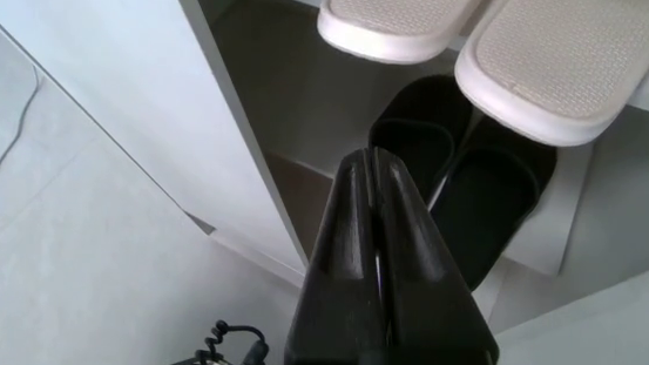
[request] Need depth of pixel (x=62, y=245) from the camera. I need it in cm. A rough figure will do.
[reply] 81 cm
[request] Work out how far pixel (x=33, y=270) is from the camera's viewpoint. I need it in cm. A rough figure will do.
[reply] 80 cm
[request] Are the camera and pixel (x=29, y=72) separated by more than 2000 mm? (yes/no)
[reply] No
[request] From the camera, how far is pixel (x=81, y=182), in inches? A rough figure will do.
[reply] 35 in
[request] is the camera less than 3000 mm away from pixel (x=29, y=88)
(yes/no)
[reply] Yes
